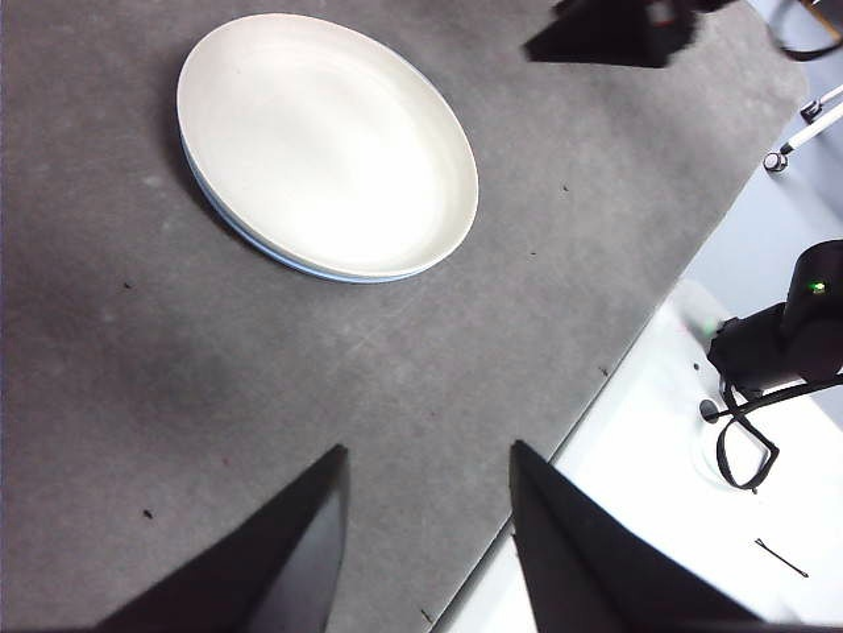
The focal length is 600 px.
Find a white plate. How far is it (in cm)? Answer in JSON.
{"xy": [329, 137], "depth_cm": 41.9}
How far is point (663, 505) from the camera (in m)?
0.433
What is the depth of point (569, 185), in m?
0.518
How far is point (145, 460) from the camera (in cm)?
30.3
